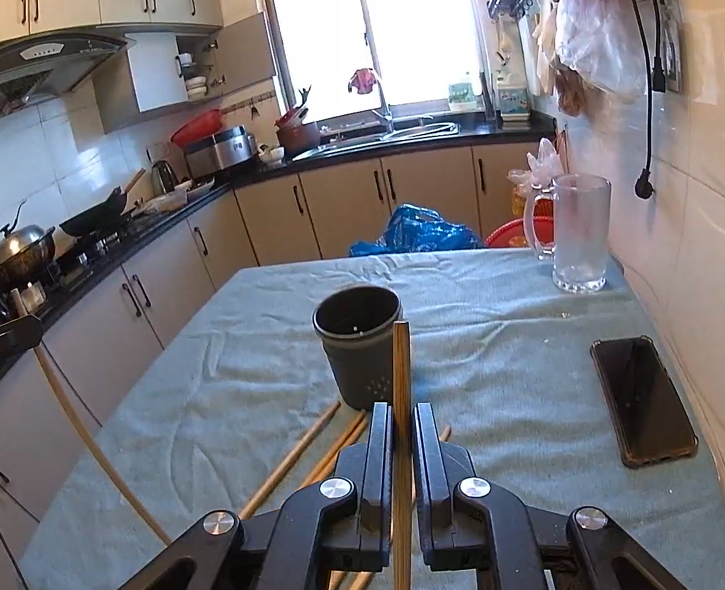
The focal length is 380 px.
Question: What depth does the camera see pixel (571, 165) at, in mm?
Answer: Close to 1070 millimeters.

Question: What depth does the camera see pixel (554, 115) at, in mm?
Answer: Close to 1182 millimeters.

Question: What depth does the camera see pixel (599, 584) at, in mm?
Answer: Close to 40 millimeters.

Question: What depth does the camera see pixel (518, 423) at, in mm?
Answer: Close to 307 millimeters.

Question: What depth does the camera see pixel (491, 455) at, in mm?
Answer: Close to 286 millimeters.

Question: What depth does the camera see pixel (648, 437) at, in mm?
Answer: Close to 238 millimeters.

